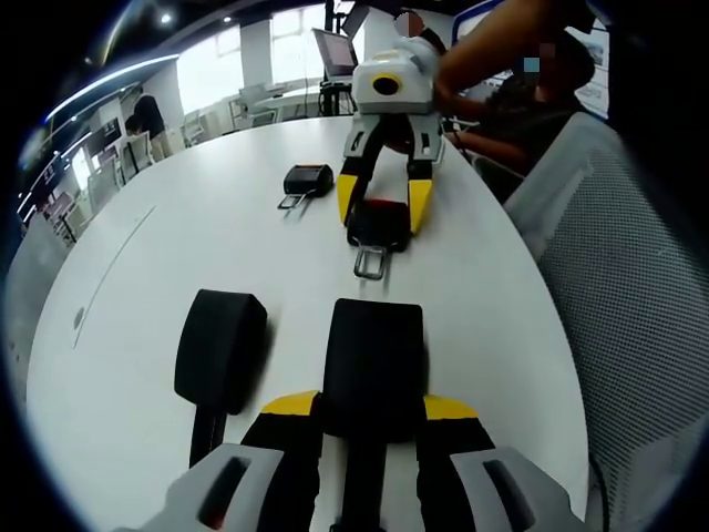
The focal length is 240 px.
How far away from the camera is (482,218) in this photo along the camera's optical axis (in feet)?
0.75

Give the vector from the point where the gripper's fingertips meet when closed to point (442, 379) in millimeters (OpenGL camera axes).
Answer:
(44, 0, -12)

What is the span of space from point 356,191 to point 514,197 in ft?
0.67

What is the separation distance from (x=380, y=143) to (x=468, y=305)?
188mm

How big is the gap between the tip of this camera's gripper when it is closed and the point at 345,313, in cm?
4.5

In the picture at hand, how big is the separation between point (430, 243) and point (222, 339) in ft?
0.58

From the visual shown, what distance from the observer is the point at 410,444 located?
0.342ft

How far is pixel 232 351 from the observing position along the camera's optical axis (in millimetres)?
109

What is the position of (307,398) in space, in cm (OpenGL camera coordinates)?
(-2.6, -5.2, -9.4)

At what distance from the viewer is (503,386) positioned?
4.78 inches

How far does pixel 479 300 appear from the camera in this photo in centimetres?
16.3

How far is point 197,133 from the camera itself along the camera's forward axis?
9.689 feet

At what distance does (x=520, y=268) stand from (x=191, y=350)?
0.26 m

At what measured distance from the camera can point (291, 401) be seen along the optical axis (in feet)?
0.29

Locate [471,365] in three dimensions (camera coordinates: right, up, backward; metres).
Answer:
(0.068, -0.053, -0.132)

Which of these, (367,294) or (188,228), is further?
(188,228)

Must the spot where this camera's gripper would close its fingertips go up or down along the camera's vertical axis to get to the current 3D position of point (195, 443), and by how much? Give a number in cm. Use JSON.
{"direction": "down", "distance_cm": 3.9}

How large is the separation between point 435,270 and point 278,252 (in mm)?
133

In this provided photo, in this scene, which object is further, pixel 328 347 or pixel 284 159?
pixel 284 159

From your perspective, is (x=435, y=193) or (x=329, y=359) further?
(x=435, y=193)

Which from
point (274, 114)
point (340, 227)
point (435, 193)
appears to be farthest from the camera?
point (274, 114)

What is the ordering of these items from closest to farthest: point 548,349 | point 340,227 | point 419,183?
point 548,349 < point 419,183 < point 340,227

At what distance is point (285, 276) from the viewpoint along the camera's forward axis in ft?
0.58

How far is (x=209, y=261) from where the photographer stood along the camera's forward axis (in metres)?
0.19

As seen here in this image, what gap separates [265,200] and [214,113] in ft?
17.05

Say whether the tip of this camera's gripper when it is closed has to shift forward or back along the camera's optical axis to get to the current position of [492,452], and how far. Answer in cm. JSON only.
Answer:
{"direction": "back", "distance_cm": 6.5}

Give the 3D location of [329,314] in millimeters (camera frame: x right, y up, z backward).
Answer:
(-24, -21, -156)
